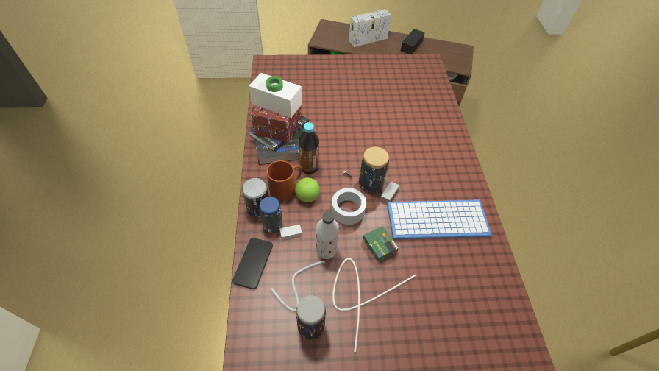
depth from camera for the jar seen at (310, 317)
Answer in a sentence.
I'd estimate 3.0 feet.
How far apart are the box seen at (380, 244) and the block seen at (389, 192) in real space, point to point? Answer in a sentence.
I'd say 0.6 feet.
The point at (310, 166) is how far from the jar seen at (310, 317)? Tell me briefly.
Estimated: 1.7 feet.
What is the distance between the point at (133, 196) and the point at (252, 263), measured point to point? Tell me briefly.
Somewhere around 4.5 feet.
I'm wondering how far the point at (402, 224) is from the point at (549, 139). Tell me briefly.
Close to 6.0 feet.
